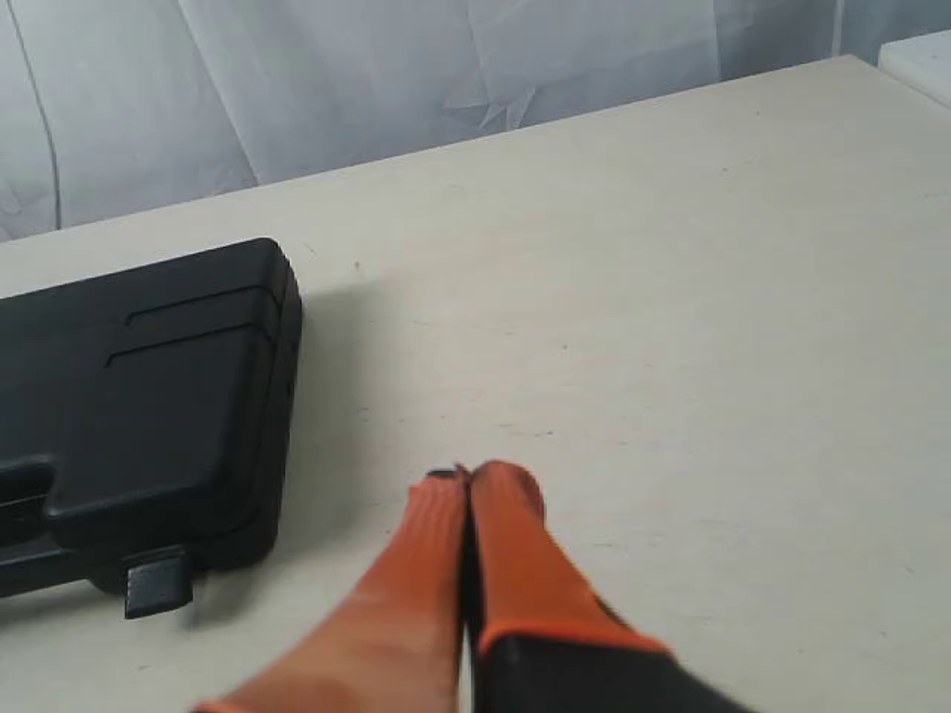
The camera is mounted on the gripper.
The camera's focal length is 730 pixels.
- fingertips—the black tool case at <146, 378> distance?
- Roughly 29.4 centimeters.
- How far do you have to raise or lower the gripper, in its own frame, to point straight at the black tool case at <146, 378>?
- 8.0 centimeters down.
